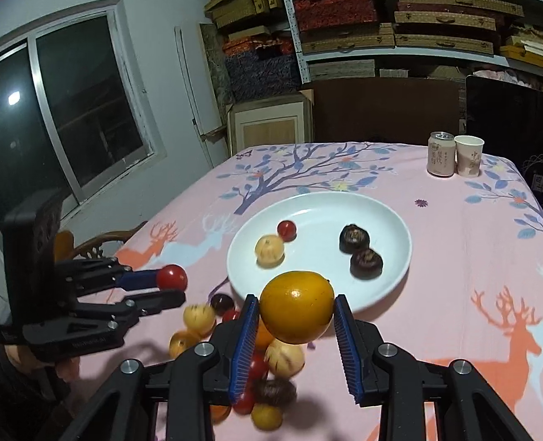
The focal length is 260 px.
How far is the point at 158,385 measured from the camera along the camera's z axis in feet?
0.206

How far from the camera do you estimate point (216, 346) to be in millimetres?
82

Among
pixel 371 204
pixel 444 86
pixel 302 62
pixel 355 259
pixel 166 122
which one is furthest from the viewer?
pixel 166 122

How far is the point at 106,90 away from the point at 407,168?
1.605 meters

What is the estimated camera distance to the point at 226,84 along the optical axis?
169.9cm

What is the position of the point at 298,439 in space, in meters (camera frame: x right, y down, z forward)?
(0.018, 0.199, 0.168)

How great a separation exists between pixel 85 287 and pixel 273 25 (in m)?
2.069

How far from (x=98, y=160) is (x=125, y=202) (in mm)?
313

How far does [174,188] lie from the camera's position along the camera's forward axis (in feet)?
5.168

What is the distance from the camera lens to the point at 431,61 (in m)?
0.973

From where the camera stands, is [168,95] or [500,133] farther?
[168,95]

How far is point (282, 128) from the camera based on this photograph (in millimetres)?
1523

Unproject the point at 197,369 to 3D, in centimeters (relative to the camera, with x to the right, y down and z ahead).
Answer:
(-2.4, 4.5, 6.7)

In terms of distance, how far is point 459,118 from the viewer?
970mm

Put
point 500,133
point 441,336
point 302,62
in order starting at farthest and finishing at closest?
1. point 302,62
2. point 500,133
3. point 441,336

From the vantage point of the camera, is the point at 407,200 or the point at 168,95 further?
the point at 168,95

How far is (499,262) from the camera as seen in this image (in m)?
0.247

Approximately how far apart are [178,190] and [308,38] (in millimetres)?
1237

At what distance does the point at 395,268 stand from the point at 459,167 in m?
0.360

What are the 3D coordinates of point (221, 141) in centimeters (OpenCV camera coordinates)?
(-37.8, -58.9, 181.2)

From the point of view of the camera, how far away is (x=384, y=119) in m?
1.215

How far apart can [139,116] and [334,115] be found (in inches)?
46.38
